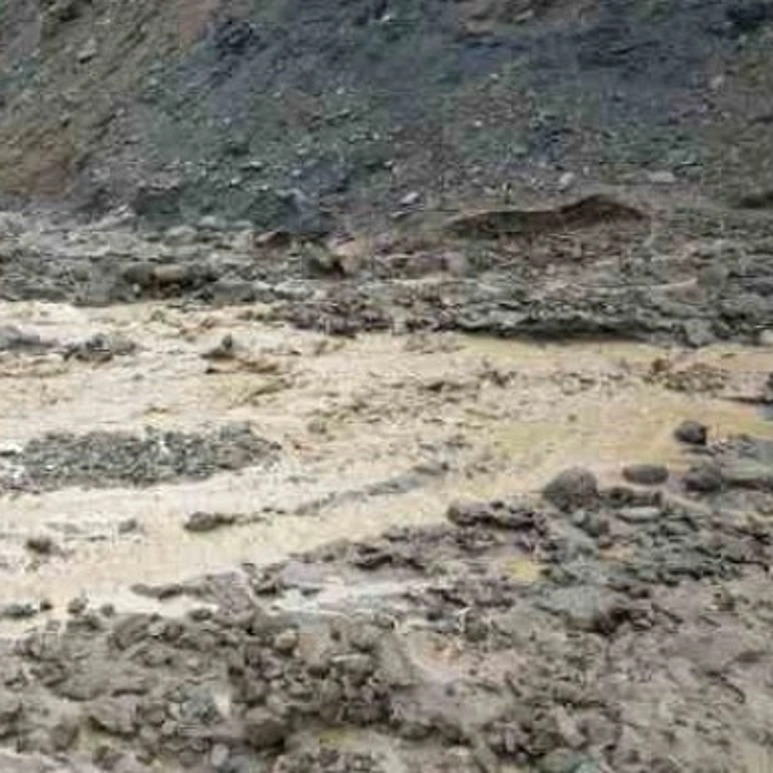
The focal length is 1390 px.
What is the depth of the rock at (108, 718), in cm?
473.0
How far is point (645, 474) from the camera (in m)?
6.53
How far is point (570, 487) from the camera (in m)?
6.34
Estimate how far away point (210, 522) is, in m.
6.25
